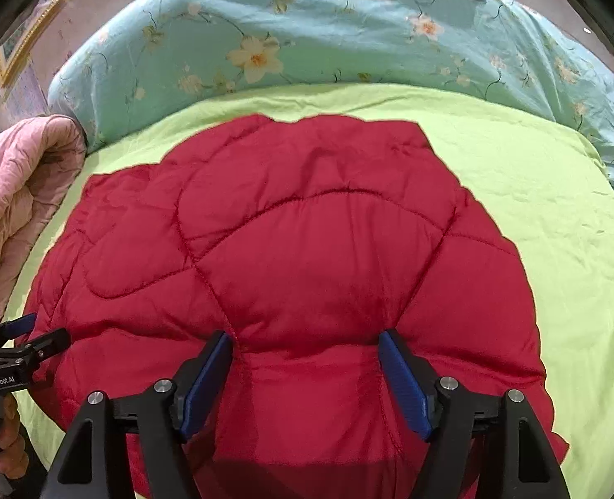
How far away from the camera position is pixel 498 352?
8.5cm

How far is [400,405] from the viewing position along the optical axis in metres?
0.076

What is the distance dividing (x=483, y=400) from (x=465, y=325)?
4.4 cm

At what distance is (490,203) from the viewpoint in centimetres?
22.3

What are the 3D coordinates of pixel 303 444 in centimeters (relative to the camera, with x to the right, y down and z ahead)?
(-0.1, 7.8, 8.1)

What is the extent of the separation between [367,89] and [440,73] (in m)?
0.157

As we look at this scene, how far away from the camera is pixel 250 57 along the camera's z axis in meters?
0.371

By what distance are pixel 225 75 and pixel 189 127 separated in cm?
13.0

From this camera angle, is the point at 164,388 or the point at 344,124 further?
the point at 344,124

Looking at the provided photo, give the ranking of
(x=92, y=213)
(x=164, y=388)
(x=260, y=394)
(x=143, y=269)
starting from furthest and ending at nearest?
1. (x=92, y=213)
2. (x=143, y=269)
3. (x=260, y=394)
4. (x=164, y=388)

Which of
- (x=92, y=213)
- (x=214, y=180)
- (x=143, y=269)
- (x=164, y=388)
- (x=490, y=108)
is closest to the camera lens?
(x=164, y=388)

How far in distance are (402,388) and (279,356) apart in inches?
2.28

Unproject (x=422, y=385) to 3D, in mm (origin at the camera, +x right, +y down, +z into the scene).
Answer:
(38, 43, 68)

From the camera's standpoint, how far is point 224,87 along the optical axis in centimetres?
42.5

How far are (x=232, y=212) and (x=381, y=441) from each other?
13.3 cm

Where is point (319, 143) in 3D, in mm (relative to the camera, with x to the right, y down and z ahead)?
(9, -76, 171)

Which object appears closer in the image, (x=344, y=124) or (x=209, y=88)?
(x=344, y=124)

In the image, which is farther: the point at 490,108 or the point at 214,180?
the point at 490,108

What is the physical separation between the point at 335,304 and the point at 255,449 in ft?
0.241

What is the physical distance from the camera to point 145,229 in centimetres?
13.7

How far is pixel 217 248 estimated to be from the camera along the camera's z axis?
0.403 feet

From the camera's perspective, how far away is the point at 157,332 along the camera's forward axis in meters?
0.108

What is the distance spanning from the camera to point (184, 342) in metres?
0.108
